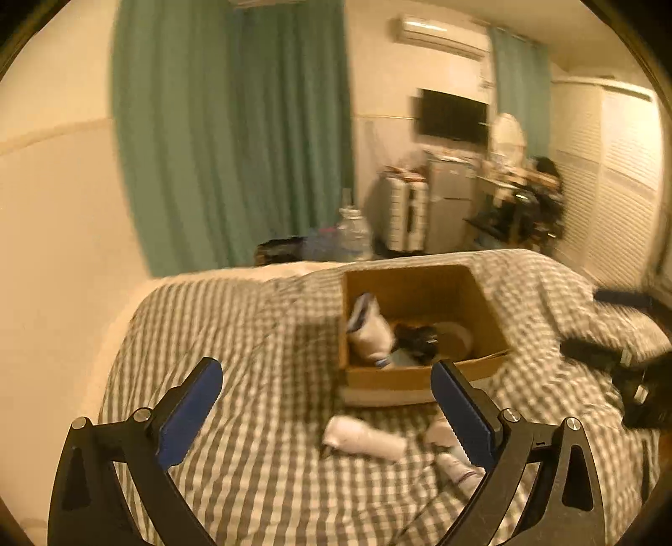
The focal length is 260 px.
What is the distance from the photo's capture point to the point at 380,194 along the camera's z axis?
2.156 meters

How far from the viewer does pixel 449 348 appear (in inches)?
14.72

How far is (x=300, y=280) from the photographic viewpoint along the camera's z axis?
548mm

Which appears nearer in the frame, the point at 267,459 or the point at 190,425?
the point at 190,425

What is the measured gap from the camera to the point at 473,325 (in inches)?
14.47

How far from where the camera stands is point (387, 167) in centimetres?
202.6

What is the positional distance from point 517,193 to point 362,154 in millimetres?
1302

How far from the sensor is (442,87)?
5.091ft

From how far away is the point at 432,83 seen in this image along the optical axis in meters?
1.554

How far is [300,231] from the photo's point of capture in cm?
227.2

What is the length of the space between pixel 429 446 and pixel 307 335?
0.877 feet

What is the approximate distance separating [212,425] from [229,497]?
4.14 inches

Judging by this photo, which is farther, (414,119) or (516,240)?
(414,119)

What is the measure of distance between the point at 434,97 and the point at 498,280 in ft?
6.624

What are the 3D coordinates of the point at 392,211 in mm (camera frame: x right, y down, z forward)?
(503, -546, 1845)

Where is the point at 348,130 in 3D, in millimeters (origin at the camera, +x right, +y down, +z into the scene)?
(191, -1270, 1864)

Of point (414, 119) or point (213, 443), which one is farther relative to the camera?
point (414, 119)

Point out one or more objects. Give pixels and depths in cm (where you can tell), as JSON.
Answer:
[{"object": "large water bottle", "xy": [353, 234]}, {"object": "small fridge", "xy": [449, 201], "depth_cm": 177.6}, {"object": "white suitcase", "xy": [401, 218], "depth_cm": 186.8}, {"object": "checked bedspread", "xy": [234, 344], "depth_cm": 41.4}, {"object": "open cardboard box", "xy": [424, 375], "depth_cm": 26.4}, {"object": "blue cuff", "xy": [369, 326], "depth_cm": 34.4}]
